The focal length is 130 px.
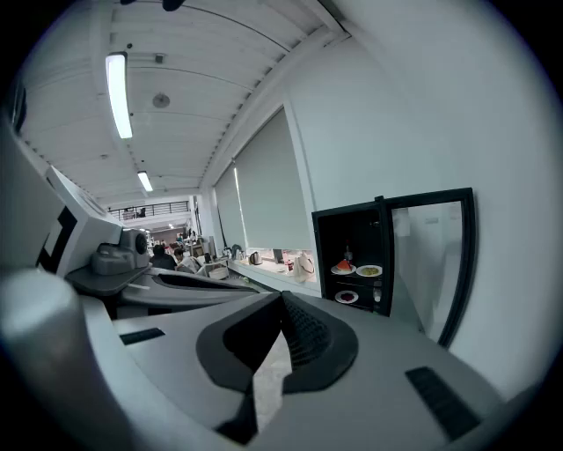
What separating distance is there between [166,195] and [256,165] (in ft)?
11.378

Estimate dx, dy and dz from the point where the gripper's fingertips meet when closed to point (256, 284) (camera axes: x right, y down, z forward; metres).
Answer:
(-0.448, 0.949, 2.086)

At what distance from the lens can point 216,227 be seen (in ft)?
12.358

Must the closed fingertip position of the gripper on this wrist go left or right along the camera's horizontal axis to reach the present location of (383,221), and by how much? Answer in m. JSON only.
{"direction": "right", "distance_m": 0.392}

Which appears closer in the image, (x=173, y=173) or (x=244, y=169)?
(x=244, y=169)

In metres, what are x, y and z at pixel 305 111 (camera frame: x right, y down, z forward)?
(0.222, -1.105, 1.027)

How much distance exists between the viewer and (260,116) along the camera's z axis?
1.605 meters

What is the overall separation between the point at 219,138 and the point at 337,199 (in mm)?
2683

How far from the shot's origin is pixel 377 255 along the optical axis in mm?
752

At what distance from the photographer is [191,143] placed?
6.827ft

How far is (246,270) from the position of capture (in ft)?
7.772

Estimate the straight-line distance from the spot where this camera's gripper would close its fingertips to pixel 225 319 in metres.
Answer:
0.056

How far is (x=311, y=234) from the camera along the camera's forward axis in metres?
1.209

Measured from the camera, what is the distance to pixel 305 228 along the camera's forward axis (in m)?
1.465

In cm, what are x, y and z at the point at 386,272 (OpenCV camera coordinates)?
(42.2, 18.6, 44.2)

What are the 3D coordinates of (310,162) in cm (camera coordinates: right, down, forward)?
(25.4, -57.4, 110.4)

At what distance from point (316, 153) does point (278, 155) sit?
710mm

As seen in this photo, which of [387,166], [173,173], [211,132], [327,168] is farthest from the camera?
[173,173]

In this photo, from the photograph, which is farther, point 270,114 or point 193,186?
point 193,186

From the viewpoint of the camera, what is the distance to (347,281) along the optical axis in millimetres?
684

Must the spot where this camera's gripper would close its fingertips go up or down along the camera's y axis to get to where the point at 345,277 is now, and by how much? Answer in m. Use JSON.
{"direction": "down", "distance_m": 0.232}

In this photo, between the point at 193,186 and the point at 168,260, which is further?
the point at 193,186

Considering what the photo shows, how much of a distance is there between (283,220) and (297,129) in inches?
41.56

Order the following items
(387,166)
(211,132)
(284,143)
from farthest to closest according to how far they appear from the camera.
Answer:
(211,132), (284,143), (387,166)

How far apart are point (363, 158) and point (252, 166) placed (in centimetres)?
175.1

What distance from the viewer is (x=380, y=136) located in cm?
64.8

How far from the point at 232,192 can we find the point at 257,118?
5.186 ft
